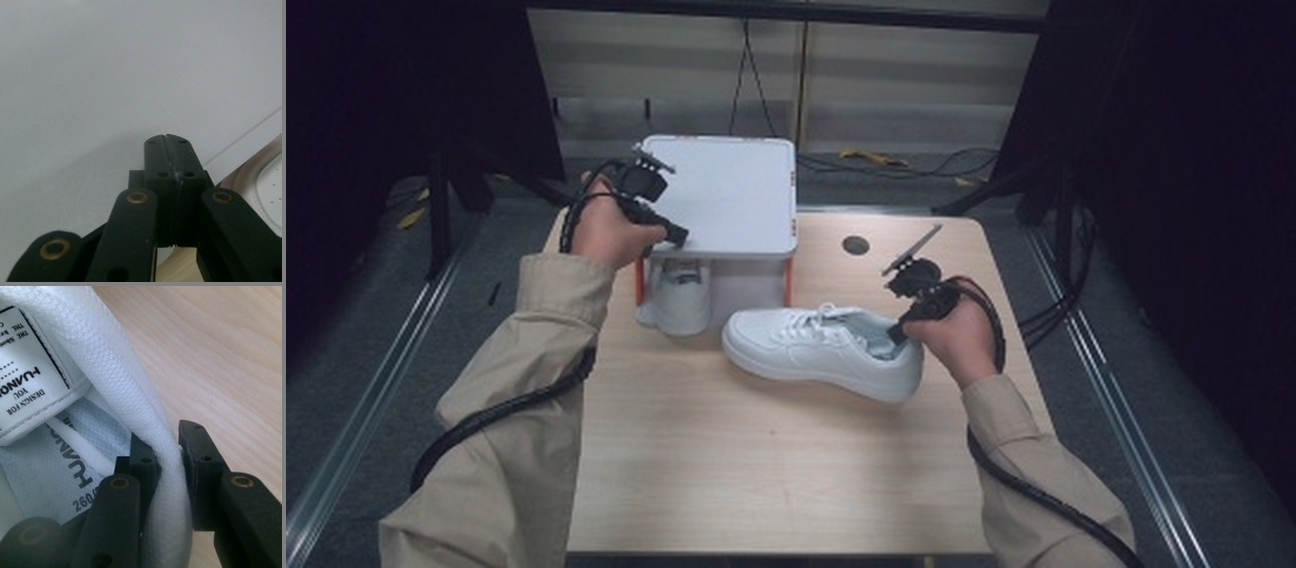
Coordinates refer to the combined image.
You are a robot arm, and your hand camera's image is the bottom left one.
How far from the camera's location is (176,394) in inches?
7.71

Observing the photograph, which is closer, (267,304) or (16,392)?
(16,392)

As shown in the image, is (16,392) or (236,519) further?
(16,392)

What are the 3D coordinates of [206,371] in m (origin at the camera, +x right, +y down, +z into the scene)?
(0.050, -0.043, 0.196)

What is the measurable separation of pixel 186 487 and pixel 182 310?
0.156 metres

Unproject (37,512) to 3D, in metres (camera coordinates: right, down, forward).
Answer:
(-0.064, 0.053, 0.158)

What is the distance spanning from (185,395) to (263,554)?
0.153 metres

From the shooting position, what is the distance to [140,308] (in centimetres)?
19.7

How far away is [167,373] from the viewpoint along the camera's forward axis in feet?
0.643

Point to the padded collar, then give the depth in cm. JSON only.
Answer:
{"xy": [162, 456], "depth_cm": 9.5}

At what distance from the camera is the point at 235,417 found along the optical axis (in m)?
0.196

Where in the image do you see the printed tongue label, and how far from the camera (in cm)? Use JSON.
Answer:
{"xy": [4, 374], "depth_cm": 12.3}

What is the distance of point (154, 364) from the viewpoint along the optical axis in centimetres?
19.6

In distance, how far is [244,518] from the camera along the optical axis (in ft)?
0.200

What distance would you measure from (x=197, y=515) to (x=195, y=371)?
0.440 feet

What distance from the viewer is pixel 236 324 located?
19.7 cm

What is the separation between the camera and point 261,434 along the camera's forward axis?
195 millimetres

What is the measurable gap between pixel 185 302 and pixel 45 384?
0.429 feet

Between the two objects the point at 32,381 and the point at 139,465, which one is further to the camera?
the point at 32,381
